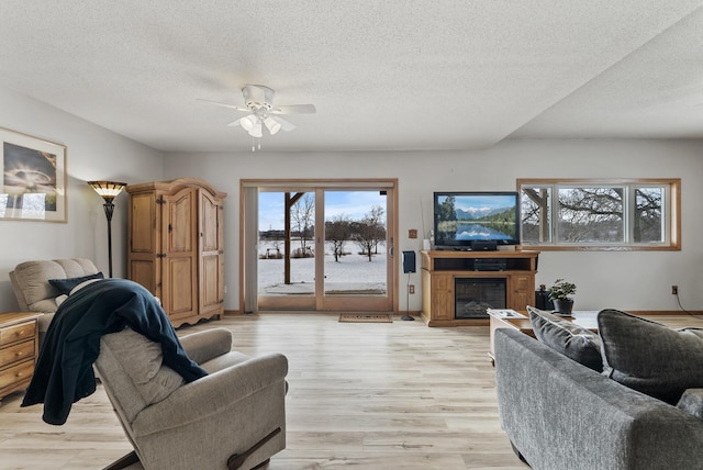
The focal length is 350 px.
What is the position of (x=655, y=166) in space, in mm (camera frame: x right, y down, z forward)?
(4448, -1005, 5164)

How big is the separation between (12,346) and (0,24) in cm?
209

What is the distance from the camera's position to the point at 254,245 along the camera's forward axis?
17.7ft

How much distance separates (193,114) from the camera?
11.9 feet

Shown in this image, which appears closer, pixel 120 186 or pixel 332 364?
pixel 332 364

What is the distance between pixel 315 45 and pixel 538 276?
14.9 ft

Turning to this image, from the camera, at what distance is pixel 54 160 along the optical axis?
3.42 m

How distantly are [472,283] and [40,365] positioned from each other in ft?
14.6

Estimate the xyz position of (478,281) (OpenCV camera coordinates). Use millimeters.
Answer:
(1715, 631, 4766)

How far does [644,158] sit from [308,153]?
494 cm

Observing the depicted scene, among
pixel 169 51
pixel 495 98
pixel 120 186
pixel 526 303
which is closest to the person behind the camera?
pixel 169 51

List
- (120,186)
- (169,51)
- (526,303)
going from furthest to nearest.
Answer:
(526,303) > (120,186) > (169,51)

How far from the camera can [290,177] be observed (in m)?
5.31

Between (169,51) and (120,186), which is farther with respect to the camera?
(120,186)

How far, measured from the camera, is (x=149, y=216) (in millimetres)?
4148

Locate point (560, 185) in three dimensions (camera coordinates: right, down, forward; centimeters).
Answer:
(311, -74, 525)

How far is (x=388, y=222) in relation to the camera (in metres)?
5.42

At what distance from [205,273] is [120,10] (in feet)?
11.0

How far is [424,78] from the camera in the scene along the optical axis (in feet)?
9.05

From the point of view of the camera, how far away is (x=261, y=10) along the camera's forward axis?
1.91 m

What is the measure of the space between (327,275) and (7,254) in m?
3.55

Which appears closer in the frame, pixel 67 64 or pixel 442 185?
pixel 67 64

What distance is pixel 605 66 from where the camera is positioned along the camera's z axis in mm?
2537
